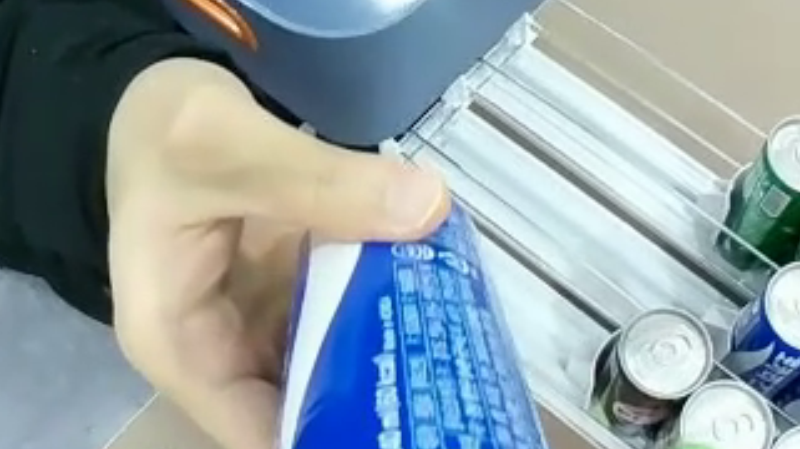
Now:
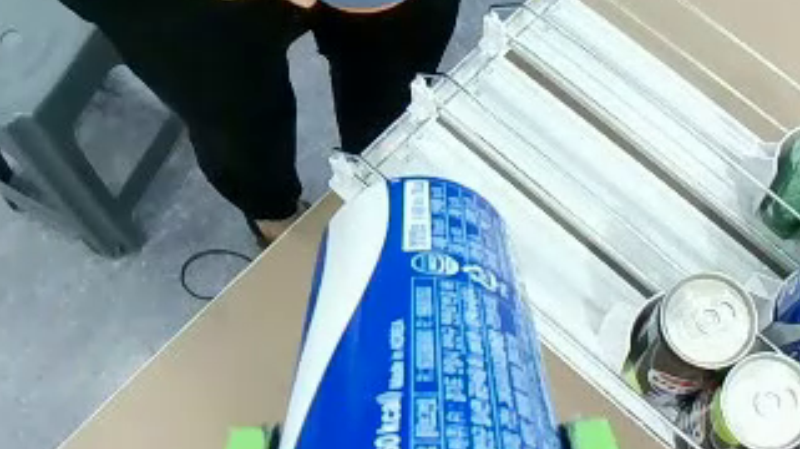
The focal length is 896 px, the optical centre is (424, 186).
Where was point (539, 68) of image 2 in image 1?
[501, 118]
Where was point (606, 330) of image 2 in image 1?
[573, 366]
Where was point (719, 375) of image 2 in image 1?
[678, 404]
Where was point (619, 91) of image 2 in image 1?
[578, 136]
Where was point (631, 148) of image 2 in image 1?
[592, 191]
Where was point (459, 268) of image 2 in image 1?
moved
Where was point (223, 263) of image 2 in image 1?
hidden
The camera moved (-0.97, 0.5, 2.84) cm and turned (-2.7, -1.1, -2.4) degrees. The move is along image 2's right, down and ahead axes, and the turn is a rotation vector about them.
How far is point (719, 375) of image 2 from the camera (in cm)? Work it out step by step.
In image 1: (678, 404)
Lens distortion: too large to triangulate
Depth ≈ 44.5 cm
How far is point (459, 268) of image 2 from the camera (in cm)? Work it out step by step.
In image 1: it moved, so can't triangulate
Depth ≈ 16.3 cm
